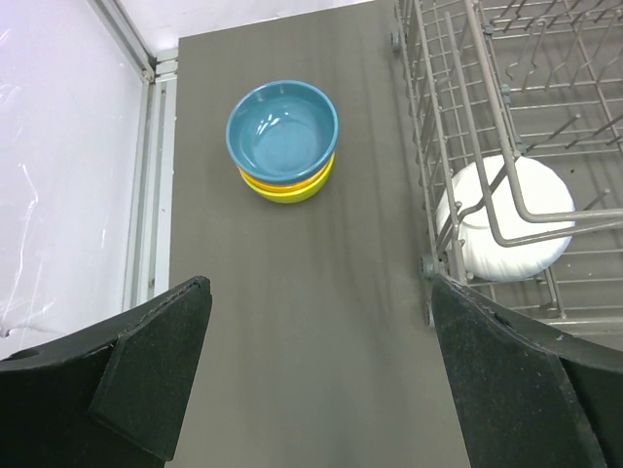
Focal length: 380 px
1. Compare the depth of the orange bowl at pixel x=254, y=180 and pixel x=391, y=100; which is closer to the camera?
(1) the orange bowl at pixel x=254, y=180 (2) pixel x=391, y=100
(1)
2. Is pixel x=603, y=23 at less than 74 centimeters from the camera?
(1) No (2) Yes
(2)
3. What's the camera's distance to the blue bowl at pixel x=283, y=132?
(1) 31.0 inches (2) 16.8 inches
(2)
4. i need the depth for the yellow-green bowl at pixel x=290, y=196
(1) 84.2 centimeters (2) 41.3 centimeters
(2)
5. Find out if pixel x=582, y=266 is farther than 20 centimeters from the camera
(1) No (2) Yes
(2)
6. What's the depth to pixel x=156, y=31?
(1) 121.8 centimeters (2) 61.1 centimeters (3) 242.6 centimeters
(2)
